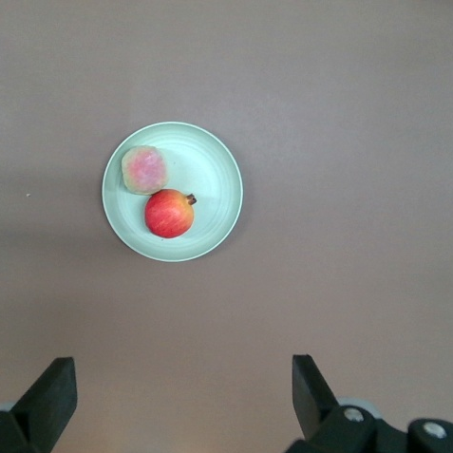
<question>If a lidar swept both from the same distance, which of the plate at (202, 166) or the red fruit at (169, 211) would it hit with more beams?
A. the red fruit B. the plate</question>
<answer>B</answer>
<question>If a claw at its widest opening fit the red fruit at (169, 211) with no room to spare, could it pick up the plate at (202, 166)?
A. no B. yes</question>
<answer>A</answer>
